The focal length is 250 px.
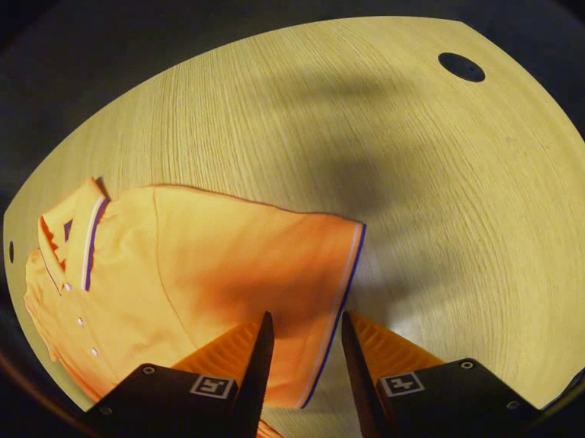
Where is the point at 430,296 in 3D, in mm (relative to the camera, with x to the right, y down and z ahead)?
(87, 57, 130)

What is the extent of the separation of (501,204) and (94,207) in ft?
1.140

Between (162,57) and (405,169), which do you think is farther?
(162,57)

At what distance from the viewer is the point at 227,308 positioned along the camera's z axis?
0.150m

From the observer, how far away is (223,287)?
0.153m

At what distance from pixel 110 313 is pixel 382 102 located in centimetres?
31.3

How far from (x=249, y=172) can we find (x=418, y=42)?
0.230 m

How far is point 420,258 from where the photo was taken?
0.444 ft

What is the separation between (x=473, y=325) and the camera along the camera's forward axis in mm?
118

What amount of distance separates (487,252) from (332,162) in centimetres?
13.0

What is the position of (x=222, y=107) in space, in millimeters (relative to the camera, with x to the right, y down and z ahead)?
(-61, -107, 181)

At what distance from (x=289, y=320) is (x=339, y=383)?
0.066 metres

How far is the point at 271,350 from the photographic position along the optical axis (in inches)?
4.86

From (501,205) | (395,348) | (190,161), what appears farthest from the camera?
(190,161)

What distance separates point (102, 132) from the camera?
21.3 cm

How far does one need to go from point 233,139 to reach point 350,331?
0.545ft

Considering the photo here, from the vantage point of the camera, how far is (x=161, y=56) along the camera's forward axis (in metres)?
0.189

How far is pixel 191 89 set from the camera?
0.637 ft

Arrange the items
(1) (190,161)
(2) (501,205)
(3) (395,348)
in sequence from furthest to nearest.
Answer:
(1) (190,161) > (2) (501,205) > (3) (395,348)

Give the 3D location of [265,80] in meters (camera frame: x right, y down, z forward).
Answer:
(-0.025, -0.135, 0.178)

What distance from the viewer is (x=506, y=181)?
129mm

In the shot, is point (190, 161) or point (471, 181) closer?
point (471, 181)

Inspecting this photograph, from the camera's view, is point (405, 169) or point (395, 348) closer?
point (395, 348)
